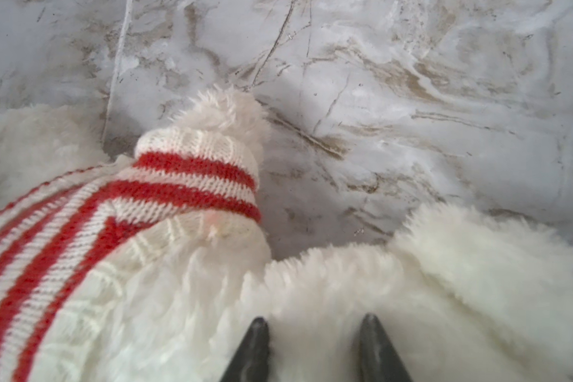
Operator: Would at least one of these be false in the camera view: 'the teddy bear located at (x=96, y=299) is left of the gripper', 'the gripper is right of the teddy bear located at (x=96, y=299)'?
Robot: no
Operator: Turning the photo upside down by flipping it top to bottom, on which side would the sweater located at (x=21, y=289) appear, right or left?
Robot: left
